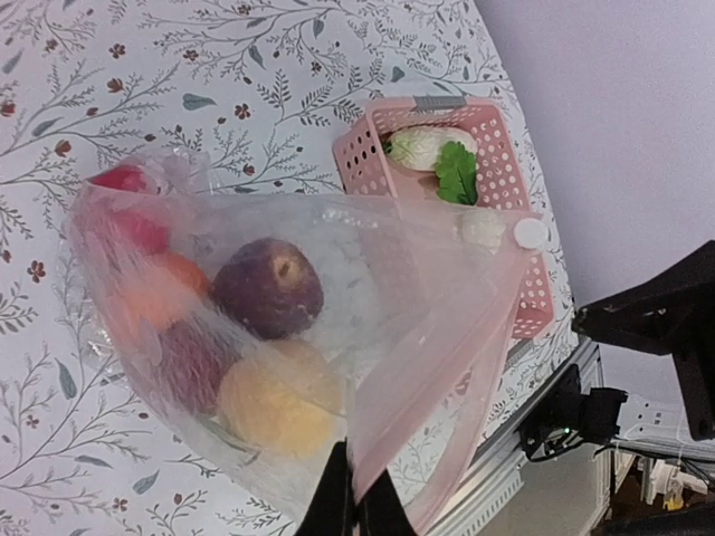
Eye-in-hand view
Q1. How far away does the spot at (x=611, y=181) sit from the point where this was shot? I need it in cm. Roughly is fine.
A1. 55

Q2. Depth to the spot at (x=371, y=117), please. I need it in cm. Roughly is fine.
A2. 31

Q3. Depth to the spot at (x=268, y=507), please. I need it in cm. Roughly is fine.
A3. 31

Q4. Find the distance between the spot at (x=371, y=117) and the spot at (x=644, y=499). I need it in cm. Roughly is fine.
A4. 155

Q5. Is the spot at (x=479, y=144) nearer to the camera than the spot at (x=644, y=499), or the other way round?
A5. spot at (x=479, y=144)

